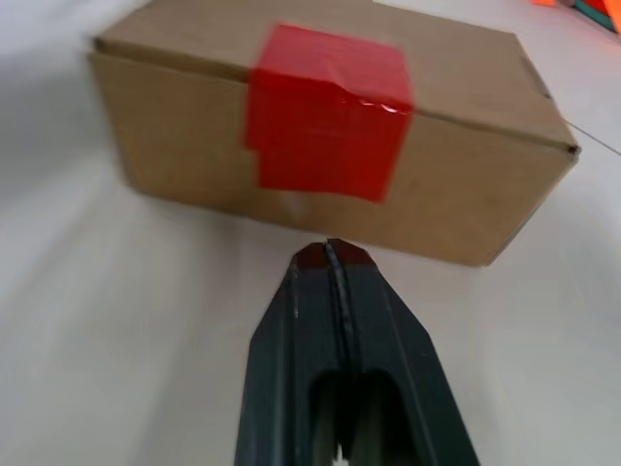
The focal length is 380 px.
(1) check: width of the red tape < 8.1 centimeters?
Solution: Yes.
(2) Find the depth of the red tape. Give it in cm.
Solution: 10.8 centimeters.
